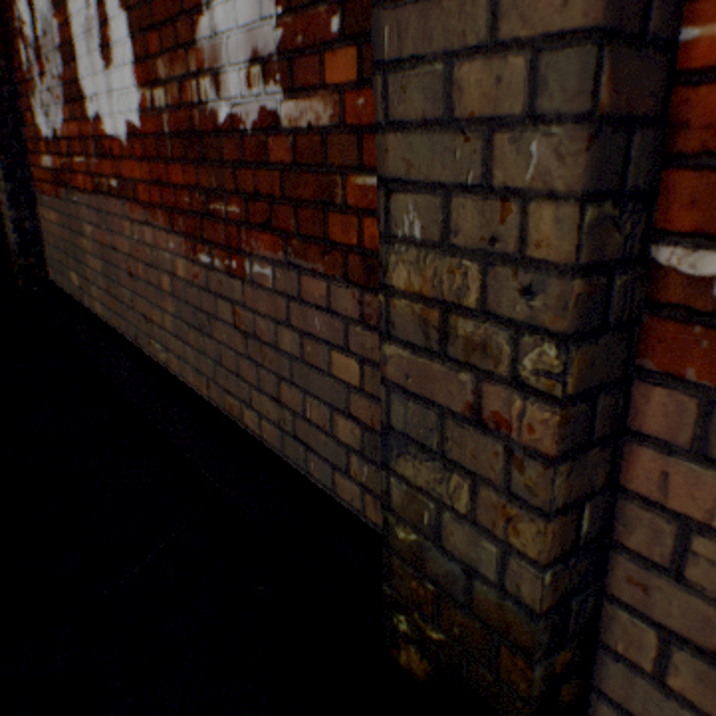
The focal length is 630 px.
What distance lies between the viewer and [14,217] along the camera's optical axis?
4.86 metres

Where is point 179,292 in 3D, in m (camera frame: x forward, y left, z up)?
(2.67, 0.73, 0.27)

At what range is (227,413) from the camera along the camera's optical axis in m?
2.48

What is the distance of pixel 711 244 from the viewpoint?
29.4 inches

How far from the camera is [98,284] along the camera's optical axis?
3827 mm

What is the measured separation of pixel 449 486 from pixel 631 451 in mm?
338

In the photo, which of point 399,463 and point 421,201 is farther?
point 399,463

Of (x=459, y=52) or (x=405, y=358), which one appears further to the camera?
(x=405, y=358)

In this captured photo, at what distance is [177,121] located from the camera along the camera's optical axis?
2.34 meters

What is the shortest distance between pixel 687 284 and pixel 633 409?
0.63 ft

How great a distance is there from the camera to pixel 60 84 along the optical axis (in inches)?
144

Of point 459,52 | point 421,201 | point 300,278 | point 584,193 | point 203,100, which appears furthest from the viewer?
point 203,100

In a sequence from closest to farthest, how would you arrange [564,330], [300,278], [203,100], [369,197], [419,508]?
1. [564,330]
2. [419,508]
3. [369,197]
4. [300,278]
5. [203,100]

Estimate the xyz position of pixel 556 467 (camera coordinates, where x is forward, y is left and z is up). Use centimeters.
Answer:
(91, -29, -16)

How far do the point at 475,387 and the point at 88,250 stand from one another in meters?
3.44

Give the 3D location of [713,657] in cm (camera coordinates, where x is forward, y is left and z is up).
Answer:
(84, -49, -41)

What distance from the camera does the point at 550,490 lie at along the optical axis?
3.02ft

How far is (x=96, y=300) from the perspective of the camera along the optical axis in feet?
13.0

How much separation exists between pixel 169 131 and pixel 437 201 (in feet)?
5.75

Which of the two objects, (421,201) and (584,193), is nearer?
(584,193)

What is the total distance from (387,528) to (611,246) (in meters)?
0.75

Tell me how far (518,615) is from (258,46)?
1.57m

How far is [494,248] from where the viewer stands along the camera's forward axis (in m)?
0.92
